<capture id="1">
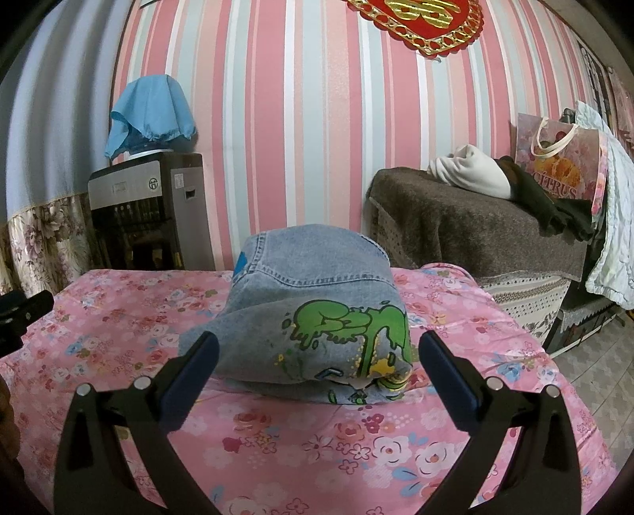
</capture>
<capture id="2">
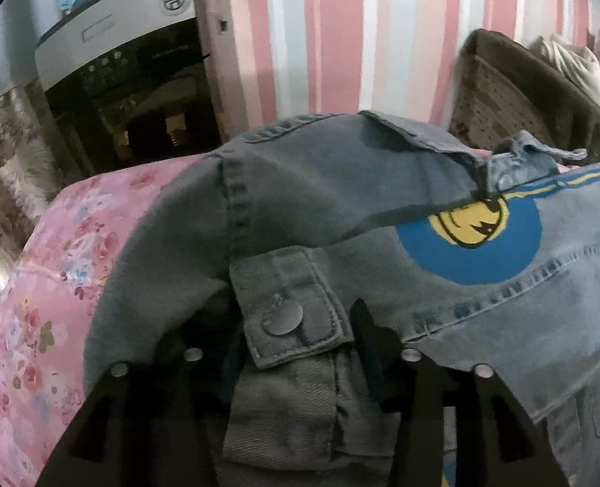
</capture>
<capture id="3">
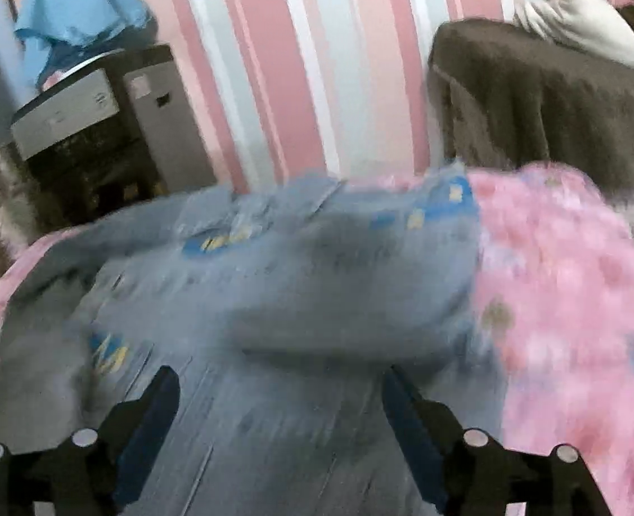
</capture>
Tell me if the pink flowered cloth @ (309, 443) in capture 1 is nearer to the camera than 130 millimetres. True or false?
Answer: false
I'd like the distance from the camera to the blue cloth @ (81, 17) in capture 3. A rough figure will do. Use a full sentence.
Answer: The depth of the blue cloth @ (81, 17) in capture 3 is 479 millimetres.
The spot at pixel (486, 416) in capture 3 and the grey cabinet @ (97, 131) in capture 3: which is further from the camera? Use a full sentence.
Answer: Ranking the spot at pixel (486, 416) in capture 3 and the grey cabinet @ (97, 131) in capture 3 by depth, the farther comes out as the grey cabinet @ (97, 131) in capture 3.
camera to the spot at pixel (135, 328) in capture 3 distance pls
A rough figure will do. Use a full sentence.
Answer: The depth of the spot at pixel (135, 328) in capture 3 is 275 millimetres.
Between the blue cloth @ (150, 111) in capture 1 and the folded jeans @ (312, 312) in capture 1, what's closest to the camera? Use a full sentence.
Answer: Comparing the blue cloth @ (150, 111) in capture 1 with the folded jeans @ (312, 312) in capture 1, the nearer to the camera is the folded jeans.
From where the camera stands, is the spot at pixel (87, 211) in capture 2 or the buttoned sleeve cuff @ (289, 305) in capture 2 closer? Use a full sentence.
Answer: Between the spot at pixel (87, 211) in capture 2 and the buttoned sleeve cuff @ (289, 305) in capture 2, the one that comes first in depth is the buttoned sleeve cuff @ (289, 305) in capture 2.
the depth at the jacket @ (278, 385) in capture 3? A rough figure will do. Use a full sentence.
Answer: The depth of the jacket @ (278, 385) in capture 3 is 206 millimetres.
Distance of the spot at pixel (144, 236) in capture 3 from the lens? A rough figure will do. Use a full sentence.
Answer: Seen from the camera, the spot at pixel (144, 236) in capture 3 lies at a depth of 366 millimetres.
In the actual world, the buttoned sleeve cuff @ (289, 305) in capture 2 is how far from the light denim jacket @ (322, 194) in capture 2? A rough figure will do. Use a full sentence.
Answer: Measured point to point, the buttoned sleeve cuff @ (289, 305) in capture 2 and the light denim jacket @ (322, 194) in capture 2 are 58 millimetres apart.
